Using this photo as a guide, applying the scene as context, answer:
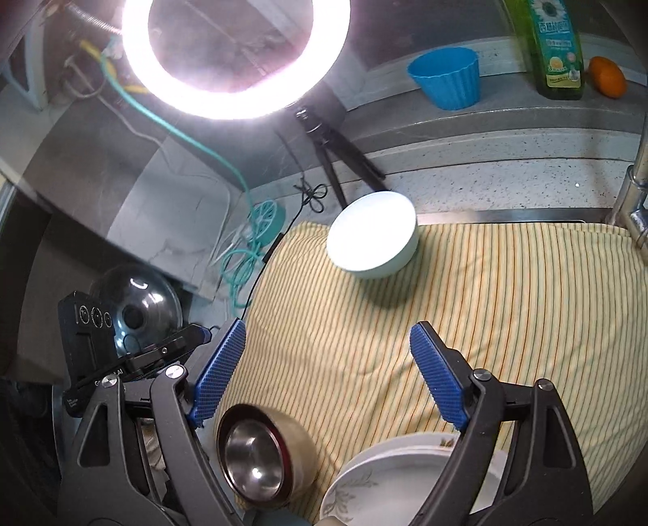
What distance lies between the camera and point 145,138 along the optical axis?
43.5 cm

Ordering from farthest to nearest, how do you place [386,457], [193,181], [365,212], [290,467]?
[193,181] > [365,212] > [290,467] > [386,457]

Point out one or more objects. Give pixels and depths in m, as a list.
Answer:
- steel bowl [255,457]: 0.222 m
- striped cloth [506,308]: 0.195 m
- white bowl [371,239]: 0.265 m

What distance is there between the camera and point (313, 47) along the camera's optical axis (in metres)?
0.18

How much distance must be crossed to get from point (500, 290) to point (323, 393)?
23.5 cm

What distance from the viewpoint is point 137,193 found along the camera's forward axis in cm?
44.1

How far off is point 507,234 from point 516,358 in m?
0.14

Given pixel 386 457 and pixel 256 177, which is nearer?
pixel 386 457

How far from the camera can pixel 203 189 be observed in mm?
579

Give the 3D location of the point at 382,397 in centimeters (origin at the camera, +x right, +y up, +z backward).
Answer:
(6.0, -15.1, -23.0)

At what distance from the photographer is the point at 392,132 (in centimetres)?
35.1

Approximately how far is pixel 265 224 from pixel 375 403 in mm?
428

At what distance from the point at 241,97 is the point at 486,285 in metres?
0.34

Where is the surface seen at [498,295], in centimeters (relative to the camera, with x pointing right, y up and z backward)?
(17.4, -4.0, -20.6)

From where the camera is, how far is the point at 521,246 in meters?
0.21

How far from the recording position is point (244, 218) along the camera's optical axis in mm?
674

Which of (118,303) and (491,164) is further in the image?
(118,303)

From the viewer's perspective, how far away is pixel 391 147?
378 millimetres
